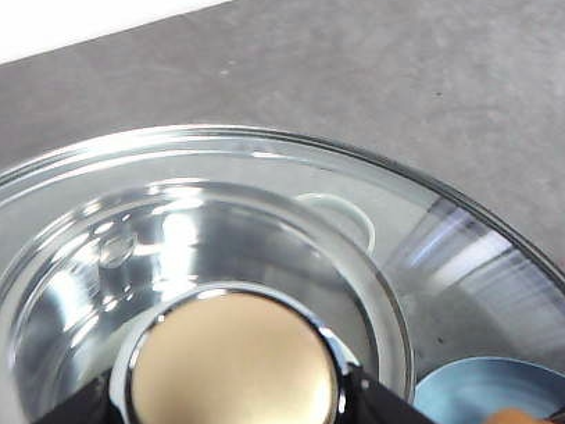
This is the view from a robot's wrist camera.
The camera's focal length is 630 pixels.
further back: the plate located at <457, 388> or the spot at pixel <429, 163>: spot at pixel <429, 163>
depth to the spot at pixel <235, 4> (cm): 86.0
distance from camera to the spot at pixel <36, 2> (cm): 70.7
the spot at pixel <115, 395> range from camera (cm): 11.1
